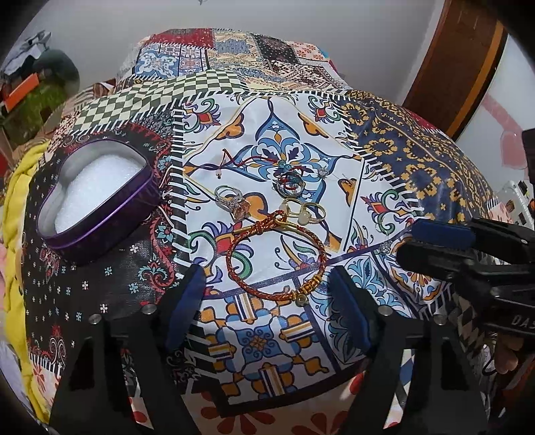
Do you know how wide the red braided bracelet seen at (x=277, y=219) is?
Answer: 0.065 metres
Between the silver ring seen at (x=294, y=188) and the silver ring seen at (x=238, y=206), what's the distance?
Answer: 0.050 metres
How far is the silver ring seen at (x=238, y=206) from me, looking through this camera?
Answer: 0.149 metres
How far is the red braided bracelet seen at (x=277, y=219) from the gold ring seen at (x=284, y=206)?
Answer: 0.013 metres
